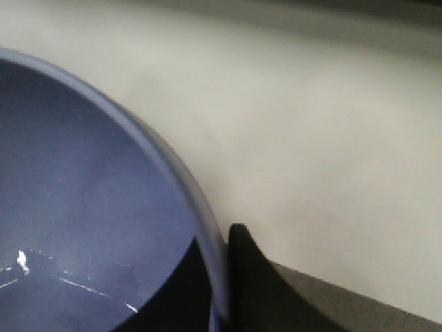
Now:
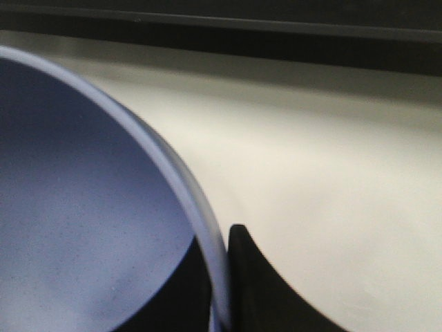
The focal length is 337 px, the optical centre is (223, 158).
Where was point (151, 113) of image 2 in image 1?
[102, 26]
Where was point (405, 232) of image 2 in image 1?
[379, 157]
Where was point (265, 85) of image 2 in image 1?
out of view
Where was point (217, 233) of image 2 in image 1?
on the gripper
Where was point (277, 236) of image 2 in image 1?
[251, 161]
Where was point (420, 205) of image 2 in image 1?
[399, 131]
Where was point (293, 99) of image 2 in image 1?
[269, 11]
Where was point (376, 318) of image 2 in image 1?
[343, 232]
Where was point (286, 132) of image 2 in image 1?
[261, 51]
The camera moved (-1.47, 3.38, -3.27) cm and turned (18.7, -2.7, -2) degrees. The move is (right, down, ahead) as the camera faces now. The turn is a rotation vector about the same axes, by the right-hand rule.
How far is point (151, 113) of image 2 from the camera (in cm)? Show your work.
Same point in image 1: (102, 26)
Lens distortion: small
With the camera's turn undone = (102, 26) rotated by (-18.7, 2.7, 2) degrees = (130, 140)
Disparity in y = 140 - 113 = 27 px
Pixels from centre = 140 - 158 = -18 px
Depth = (focal length * move down - pixels from centre * move ahead) / disparity = (337 * 3.38 - (-18) * (-3.27)) / 27 = (1139.06 - 58.86) / 27 = 1080.2 / 27 = 40.0 cm
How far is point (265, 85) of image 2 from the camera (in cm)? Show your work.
Same point in image 1: out of view, so can't triangulate
Depth ≈ 33.1 cm
